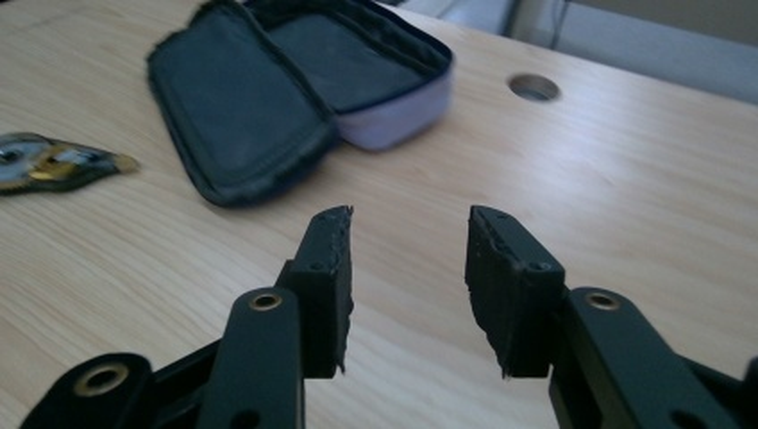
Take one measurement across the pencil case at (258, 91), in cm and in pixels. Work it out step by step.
Actual span ≈ 22.4 cm
Edge pixels: (168, 130), (411, 26)
Span in pixels = √((411 − 168)² + (130 − 26)²) = 264 px
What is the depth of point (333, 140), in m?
0.258
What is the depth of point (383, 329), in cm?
20.8
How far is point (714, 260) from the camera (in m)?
0.248
